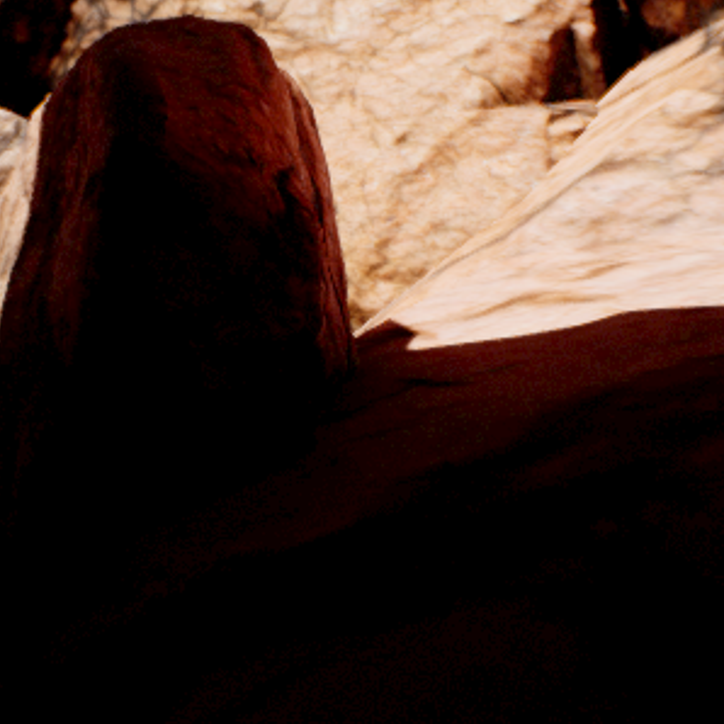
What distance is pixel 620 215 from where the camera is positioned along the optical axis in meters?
10.8

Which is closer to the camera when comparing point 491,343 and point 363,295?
point 491,343

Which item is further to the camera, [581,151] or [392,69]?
[392,69]

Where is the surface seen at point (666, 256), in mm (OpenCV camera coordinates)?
(3105, -1128, 8805)

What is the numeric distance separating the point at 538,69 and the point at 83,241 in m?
13.7

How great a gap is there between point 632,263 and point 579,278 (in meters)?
0.74

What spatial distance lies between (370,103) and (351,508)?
1270cm

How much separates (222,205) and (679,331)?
10.9 ft

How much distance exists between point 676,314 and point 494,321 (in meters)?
1.57

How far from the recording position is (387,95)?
616 inches

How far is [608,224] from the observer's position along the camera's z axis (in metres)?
10.7

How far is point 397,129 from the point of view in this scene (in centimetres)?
1453

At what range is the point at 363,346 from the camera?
784 centimetres

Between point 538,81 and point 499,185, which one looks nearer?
point 499,185

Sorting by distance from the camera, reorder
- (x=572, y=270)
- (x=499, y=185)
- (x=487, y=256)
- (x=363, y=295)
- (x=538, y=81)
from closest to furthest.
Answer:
(x=572, y=270) → (x=487, y=256) → (x=363, y=295) → (x=499, y=185) → (x=538, y=81)

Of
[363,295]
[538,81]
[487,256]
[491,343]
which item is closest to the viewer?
[491,343]

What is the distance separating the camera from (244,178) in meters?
4.86

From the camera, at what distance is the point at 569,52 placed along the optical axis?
17.1 m

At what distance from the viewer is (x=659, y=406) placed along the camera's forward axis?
4674 millimetres

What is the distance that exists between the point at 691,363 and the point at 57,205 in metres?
4.75

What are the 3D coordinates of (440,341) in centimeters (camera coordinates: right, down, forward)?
(66, -20, 724)

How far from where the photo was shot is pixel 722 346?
17.7 feet

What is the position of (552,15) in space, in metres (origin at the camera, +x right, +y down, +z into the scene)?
(3.95, -7.48, 17.49)
